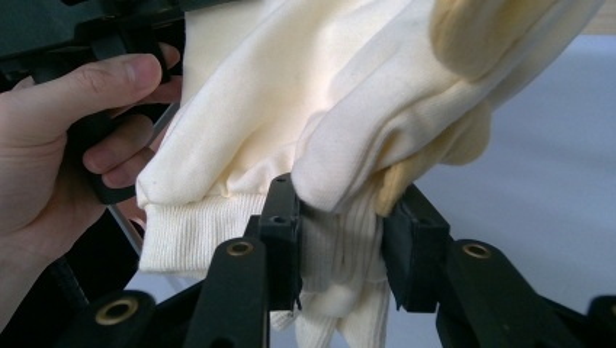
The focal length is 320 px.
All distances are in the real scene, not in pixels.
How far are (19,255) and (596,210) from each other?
0.35m

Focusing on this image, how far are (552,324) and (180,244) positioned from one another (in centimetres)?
9.9

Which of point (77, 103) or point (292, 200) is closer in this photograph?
point (292, 200)

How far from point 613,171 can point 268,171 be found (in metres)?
0.26

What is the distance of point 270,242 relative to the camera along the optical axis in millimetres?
72

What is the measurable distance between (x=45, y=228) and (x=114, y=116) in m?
0.07

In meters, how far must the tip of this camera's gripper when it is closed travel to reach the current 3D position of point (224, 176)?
0.04

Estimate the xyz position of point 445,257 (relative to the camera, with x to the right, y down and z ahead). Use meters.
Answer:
(0.030, 0.018, 0.069)

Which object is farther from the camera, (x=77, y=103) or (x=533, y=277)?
(x=533, y=277)

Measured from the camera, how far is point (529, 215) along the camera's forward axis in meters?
0.23

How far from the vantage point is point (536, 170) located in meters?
0.25

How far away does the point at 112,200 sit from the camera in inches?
6.93

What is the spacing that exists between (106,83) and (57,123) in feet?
0.10

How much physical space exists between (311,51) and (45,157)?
13.1cm

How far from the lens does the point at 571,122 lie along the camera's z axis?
0.25 meters

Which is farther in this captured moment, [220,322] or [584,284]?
[584,284]

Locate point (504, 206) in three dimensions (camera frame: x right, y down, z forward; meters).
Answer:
(0.155, 0.026, 0.246)

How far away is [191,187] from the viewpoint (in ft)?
0.35

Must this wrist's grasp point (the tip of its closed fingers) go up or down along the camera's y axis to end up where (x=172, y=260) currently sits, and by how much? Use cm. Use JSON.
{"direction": "down", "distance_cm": 2.3}

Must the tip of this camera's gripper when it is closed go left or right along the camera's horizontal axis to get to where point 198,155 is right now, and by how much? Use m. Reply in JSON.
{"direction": "left", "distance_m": 0.046}

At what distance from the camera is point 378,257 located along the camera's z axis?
8.8 cm

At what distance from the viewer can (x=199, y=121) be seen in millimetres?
109

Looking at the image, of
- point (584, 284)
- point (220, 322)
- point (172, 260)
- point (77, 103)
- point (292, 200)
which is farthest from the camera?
point (584, 284)

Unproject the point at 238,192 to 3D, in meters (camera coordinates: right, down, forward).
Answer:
(-0.024, 0.007, 0.112)

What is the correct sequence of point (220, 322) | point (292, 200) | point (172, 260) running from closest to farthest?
point (220, 322), point (292, 200), point (172, 260)

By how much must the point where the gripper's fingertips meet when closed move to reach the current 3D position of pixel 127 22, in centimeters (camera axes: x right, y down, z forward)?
(-9.0, -7.5, 2.8)

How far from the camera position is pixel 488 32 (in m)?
0.07
